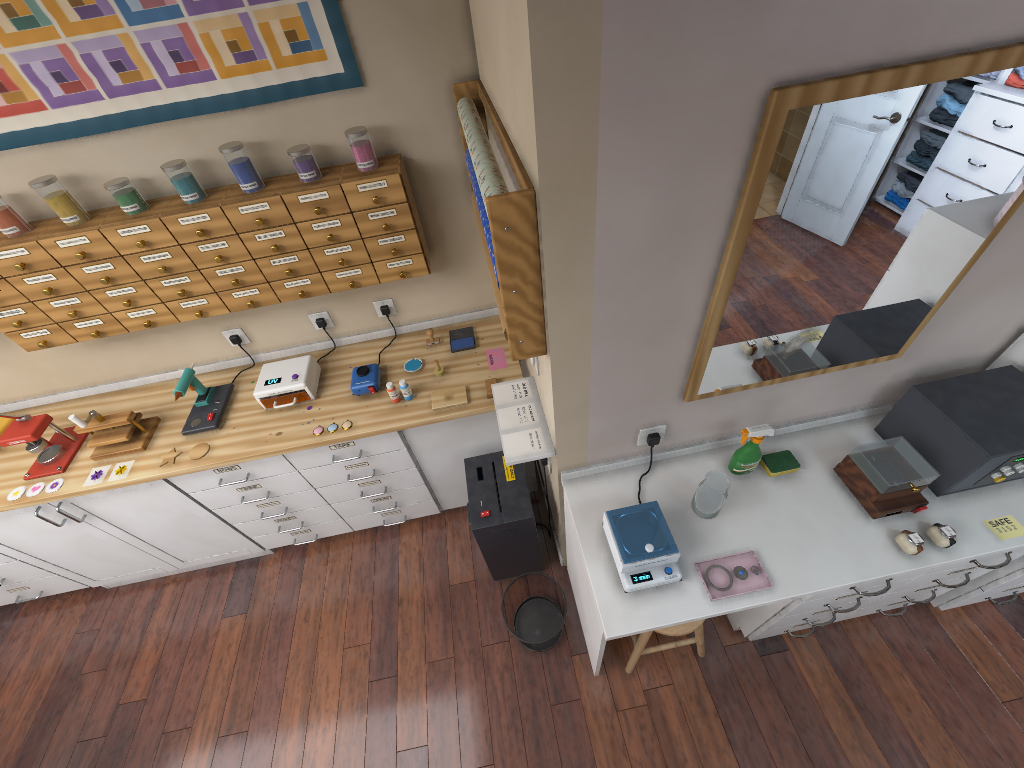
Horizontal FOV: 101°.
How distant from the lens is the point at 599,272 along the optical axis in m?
0.854

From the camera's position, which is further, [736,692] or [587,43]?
[736,692]

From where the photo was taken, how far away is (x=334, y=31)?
1175mm

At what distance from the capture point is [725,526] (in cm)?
125.3

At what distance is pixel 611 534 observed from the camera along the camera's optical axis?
1.176 m

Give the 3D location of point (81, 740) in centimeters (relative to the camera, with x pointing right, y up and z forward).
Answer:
(-181.2, -150.0, 178.9)

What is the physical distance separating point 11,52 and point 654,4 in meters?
1.612

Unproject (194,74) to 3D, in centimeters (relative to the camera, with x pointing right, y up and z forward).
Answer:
(-88.6, 86.4, 118.6)

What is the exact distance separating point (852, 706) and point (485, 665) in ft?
4.594

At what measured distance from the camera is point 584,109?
637 millimetres

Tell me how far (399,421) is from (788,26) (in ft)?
4.763

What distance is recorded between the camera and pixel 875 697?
159.5 cm

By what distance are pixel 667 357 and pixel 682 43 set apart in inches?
25.52

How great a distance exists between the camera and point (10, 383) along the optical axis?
1.819 meters

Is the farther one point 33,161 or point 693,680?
point 693,680

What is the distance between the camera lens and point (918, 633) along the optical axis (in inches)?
67.33

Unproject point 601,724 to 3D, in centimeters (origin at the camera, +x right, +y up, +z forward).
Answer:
(34.4, -130.8, 163.3)

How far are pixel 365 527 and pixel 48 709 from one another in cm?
150.8

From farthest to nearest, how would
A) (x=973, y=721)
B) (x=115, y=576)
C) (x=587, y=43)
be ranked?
(x=115, y=576), (x=973, y=721), (x=587, y=43)

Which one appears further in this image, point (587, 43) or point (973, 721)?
point (973, 721)

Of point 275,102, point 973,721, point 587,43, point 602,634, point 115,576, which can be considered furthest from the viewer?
point 115,576

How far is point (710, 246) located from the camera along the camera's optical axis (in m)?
0.853

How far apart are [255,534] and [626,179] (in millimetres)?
2223
